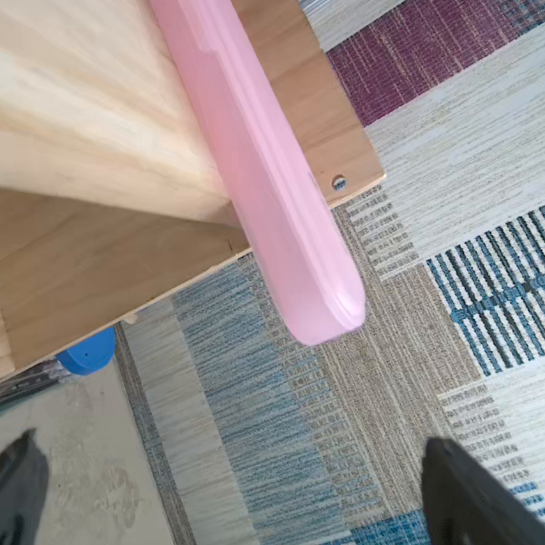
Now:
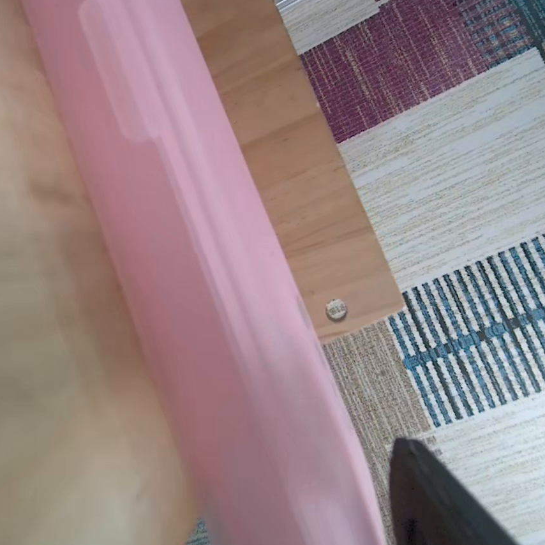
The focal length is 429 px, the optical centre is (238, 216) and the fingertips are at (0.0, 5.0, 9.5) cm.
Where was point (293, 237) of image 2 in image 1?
[304, 138]
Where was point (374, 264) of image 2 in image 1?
[361, 151]
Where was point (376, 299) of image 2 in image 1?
[367, 174]
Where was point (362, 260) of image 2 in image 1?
[352, 145]
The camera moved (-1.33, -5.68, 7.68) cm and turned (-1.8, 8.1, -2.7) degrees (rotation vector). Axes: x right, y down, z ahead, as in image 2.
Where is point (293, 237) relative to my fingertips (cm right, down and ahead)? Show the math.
Match in image 1: (304, 138)
Lens distortion: small
Without the rotation = (304, 138) rotated by (1.8, -8.1, 2.7) degrees = (247, 127)
Disparity in y = 127 - 237 = -110 px
Pixels from centre = 127 - 216 = -89 px
Depth = (focal length * move down - pixels from centre * move ahead) / disparity = (429 * (-5.68) - (-89) * 7.68) / (-110) = (-2436.72 - (-683.52)) / (-110) = -1753.2 / (-110) = 15.9 cm
Right of the camera = (x - centre x) * depth / focal length = (293 - 238) * 15.9 / 429 = 2.0 cm
Down from the camera = (y - centre y) * depth / focal length = (237 - 216) * 15.9 / 429 = 0.8 cm
From the fingertips = (right, down, depth) - fingertips = (2.0, 0.8, 15.9) - (0.0, 5.0, 9.5) = (2.0, -4.2, 6.4) cm
Would the fingertips close on that exact spot? no
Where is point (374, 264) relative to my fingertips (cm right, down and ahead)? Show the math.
Match in image 1: (361, 151)
Lens distortion: small
Without the rotation = (361, 151) rotated by (1.8, -8.1, 2.7) degrees = (301, 144)
Disparity in y = 144 - 264 = -120 px
Pixels from centre = 144 - 216 = -72 px
Depth = (focal length * move down - pixels from centre * move ahead) / disparity = (429 * (-5.68) - (-72) * 7.68) / (-120) = (-2436.72 - (-552.96)) / (-120) = -1883.76 / (-120) = 15.7 cm
Right of the camera = (x - centre x) * depth / focal length = (374 - 238) * 15.7 / 429 = 5.0 cm
Down from the camera = (y - centre y) * depth / focal length = (264 - 216) * 15.7 / 429 = 1.8 cm
From the fingertips = (right, down, depth) - fingertips = (5.0, 1.8, 15.7) - (0.0, 5.0, 9.5) = (5.0, -3.2, 6.2) cm
Would the fingertips close on that exact spot? no
